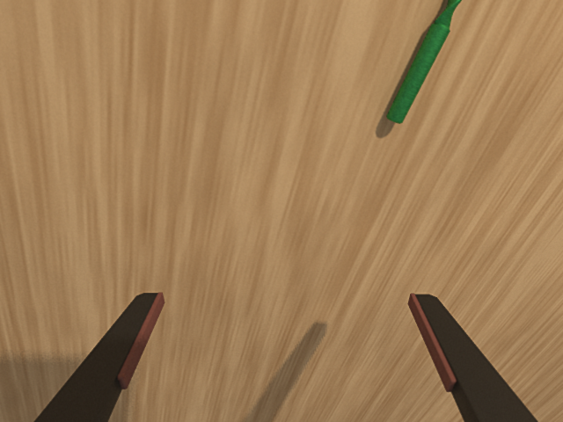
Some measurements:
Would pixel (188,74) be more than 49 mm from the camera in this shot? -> Yes
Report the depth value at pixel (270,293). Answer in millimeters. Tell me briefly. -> In camera coordinates, pixel (270,293) has a depth of 139 mm.
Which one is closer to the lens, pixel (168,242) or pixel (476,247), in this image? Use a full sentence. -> Of pixel (168,242) and pixel (476,247), the one in front from the camera's view is pixel (168,242).
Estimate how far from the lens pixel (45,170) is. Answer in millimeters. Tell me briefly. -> Pixel (45,170) lies at roughly 99 mm from the camera.
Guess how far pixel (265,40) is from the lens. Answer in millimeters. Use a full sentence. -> From the look of it, pixel (265,40) is 89 mm from the camera.
